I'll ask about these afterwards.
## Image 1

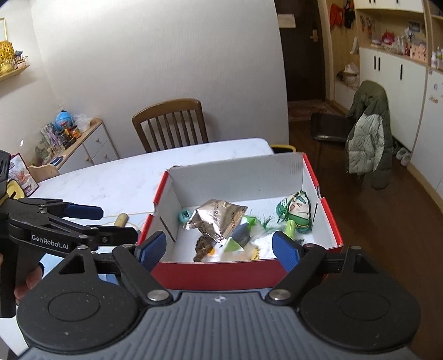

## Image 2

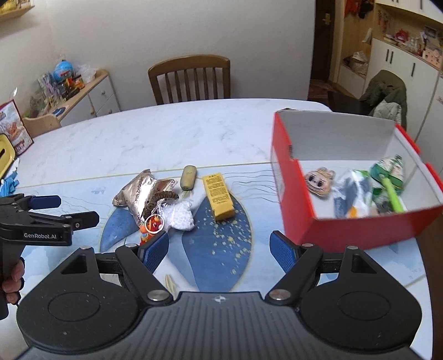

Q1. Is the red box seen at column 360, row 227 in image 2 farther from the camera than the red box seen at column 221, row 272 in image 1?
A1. nope

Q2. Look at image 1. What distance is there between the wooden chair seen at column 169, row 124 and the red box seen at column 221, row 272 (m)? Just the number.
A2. 1.163

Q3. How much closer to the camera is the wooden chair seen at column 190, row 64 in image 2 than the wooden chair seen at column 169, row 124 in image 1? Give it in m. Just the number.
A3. 0.288

